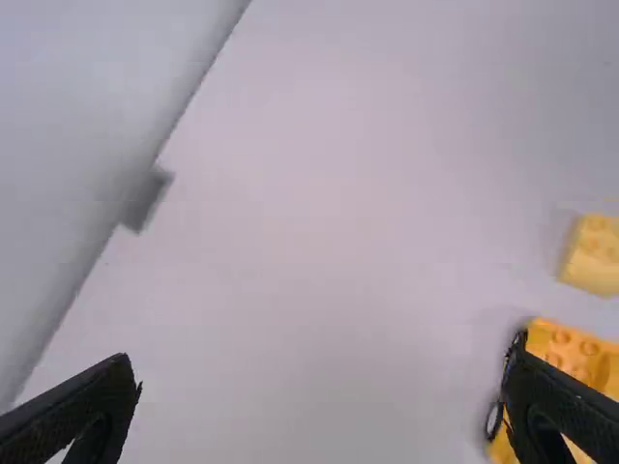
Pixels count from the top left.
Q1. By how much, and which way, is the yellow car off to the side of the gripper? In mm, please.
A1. right 155

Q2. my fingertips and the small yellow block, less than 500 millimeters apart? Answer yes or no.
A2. Yes

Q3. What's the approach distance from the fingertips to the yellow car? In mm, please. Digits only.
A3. 104

